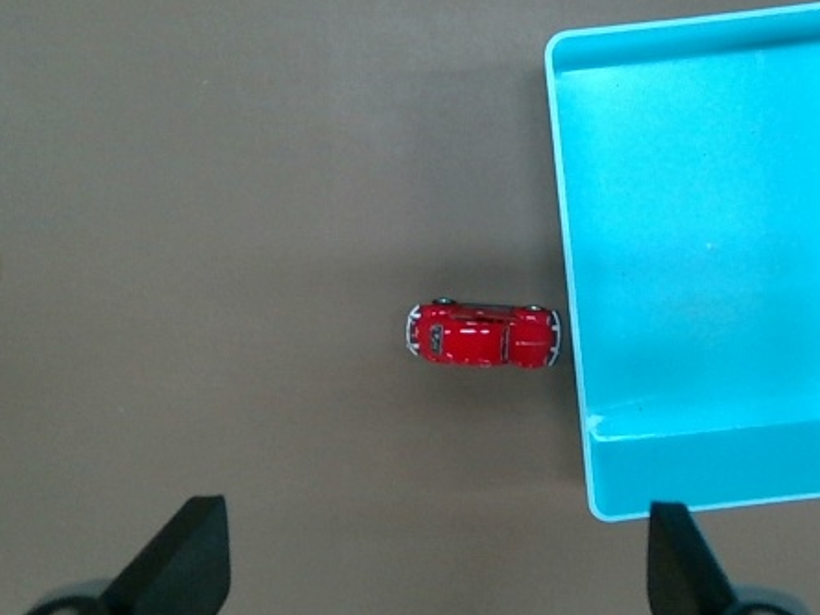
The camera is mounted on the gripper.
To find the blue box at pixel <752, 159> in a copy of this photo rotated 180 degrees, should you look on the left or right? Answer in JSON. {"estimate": "left"}
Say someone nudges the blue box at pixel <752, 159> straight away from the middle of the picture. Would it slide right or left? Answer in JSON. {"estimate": "right"}
